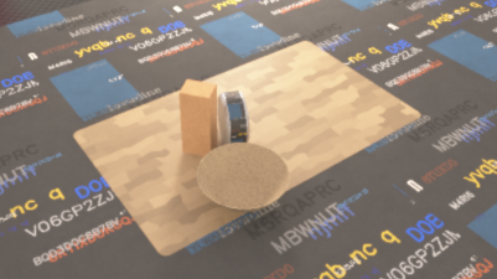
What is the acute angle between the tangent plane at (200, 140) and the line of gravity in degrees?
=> 0
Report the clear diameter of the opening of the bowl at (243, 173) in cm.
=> 12.5
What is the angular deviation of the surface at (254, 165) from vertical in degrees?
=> 39
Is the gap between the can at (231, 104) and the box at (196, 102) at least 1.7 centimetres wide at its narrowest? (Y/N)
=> N
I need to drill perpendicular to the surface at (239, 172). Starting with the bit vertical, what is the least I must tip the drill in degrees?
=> 48
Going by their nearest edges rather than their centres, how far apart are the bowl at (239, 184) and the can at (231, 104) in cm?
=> 1.5
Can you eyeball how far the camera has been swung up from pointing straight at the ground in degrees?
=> 49
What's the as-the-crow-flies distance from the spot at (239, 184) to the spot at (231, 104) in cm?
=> 11.6
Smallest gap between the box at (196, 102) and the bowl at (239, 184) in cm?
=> 2.8
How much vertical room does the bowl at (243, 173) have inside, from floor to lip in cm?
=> 4.3
